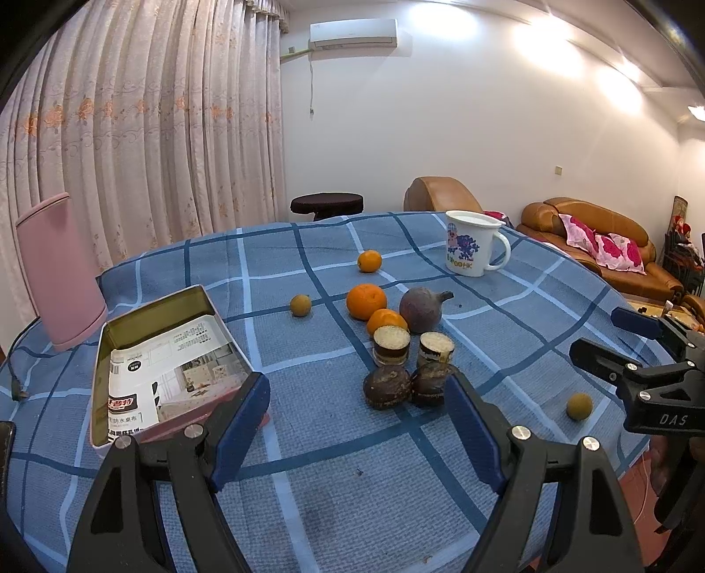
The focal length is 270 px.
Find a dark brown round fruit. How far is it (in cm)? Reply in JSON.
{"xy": [385, 386], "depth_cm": 20.0}
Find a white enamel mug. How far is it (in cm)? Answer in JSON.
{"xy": [471, 231], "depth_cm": 38.8}
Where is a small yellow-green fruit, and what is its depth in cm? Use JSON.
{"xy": [576, 411], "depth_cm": 16.7}
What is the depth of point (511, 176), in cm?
216.2
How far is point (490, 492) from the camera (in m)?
0.135
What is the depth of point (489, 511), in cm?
12.2
